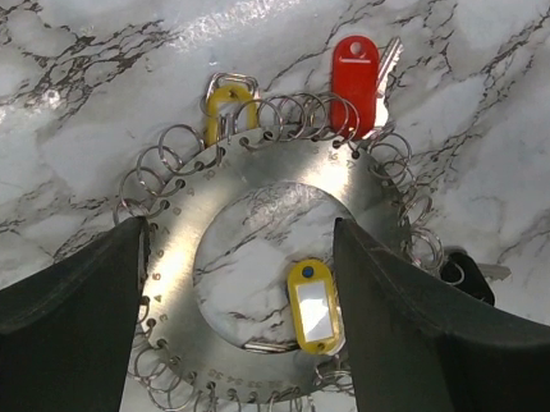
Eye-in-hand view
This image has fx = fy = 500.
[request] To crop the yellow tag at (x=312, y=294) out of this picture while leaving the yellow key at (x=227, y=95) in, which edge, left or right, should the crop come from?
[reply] right
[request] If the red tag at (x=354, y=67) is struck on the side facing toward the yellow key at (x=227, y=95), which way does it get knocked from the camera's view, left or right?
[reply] right
